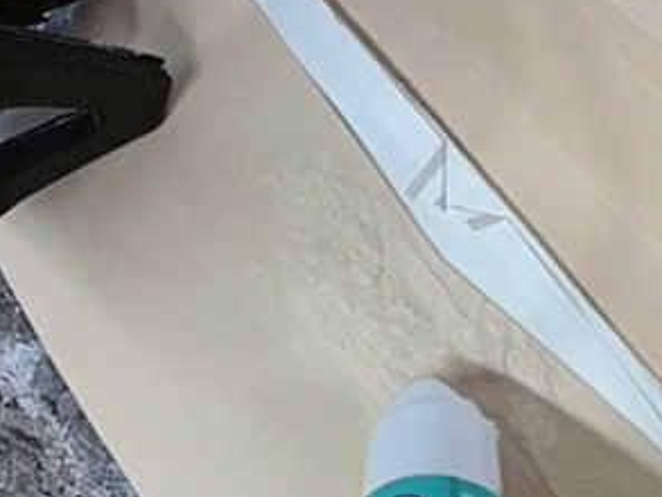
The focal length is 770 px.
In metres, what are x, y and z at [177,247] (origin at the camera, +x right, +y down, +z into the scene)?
(-0.032, 0.000, 0.157)

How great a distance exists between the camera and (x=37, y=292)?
177 mm

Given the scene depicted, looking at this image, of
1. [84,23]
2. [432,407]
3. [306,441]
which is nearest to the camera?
[432,407]

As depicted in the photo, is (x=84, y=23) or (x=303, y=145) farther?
(x=84, y=23)

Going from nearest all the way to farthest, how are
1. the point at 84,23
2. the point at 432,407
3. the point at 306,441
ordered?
the point at 432,407 → the point at 306,441 → the point at 84,23

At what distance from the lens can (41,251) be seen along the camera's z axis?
0.177 meters

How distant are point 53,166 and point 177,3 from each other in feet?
0.153

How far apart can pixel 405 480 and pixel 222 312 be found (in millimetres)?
61

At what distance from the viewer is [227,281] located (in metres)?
0.151

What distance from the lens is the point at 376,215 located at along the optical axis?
5.41 inches

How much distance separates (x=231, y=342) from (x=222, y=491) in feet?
0.097

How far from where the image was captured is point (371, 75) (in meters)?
0.142

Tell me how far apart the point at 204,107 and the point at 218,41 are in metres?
0.014

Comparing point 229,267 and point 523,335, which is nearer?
point 523,335

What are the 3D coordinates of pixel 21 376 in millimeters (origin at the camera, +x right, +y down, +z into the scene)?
(-76, 30, 178)

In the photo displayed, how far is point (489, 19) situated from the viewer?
5.28 inches

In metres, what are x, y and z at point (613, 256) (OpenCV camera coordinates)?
(0.045, 0.001, 0.119)

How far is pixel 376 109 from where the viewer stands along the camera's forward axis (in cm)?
14.0

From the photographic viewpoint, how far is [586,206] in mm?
122

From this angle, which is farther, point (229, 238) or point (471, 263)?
point (229, 238)

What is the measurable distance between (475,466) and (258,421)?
0.053 m

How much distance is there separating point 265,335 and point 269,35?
60 mm

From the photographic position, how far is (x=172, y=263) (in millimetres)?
157
